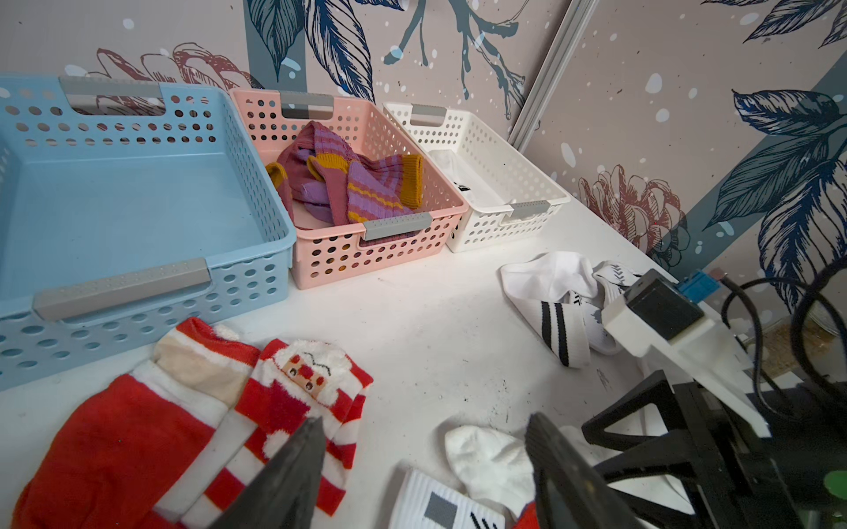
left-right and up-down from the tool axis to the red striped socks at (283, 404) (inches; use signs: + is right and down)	[-4, 4]
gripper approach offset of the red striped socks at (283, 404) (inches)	3
